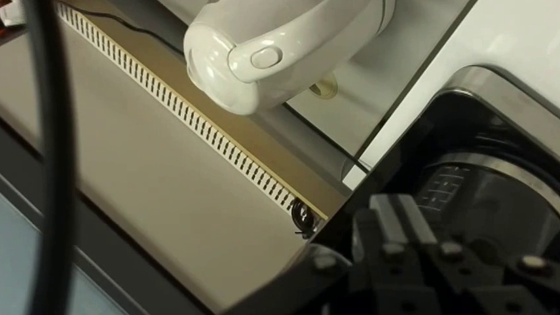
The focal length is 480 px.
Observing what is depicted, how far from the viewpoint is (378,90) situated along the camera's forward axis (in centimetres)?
66.8

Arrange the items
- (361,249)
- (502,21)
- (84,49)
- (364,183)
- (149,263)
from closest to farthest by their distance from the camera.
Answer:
(361,249)
(502,21)
(364,183)
(149,263)
(84,49)

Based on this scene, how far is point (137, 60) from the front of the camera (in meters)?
0.82

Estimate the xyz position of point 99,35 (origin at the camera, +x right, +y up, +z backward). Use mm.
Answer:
(-310, 209, -857)

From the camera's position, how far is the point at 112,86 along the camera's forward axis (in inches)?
34.11

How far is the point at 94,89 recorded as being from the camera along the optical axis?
85.9cm

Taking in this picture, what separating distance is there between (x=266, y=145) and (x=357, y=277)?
670mm

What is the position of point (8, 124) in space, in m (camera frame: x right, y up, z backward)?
(-0.429, 0.051, -0.789)

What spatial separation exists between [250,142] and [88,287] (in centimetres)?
33.6

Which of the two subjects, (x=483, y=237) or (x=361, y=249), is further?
(x=483, y=237)

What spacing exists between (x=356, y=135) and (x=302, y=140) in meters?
0.10

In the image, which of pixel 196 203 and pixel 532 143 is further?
pixel 196 203

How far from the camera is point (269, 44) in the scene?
0.44 m

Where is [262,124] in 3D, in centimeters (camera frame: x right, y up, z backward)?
(-2.8, 5.6, -82.0)

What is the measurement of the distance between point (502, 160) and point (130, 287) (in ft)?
1.77

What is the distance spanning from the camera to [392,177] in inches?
15.55

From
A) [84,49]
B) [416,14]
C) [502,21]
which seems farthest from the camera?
[84,49]

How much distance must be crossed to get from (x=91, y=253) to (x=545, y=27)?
0.64 meters

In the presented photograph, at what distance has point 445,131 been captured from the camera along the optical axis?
1.262 ft

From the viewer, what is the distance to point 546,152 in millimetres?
329

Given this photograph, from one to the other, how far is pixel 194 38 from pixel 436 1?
24.4 centimetres

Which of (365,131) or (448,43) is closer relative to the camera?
(448,43)

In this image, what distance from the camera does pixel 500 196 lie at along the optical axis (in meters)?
0.34
